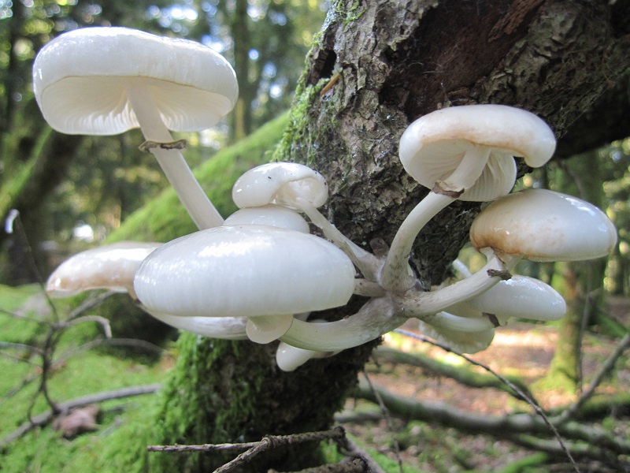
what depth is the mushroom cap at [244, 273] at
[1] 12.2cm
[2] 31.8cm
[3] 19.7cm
1
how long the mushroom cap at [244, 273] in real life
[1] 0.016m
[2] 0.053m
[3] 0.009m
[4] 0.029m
2
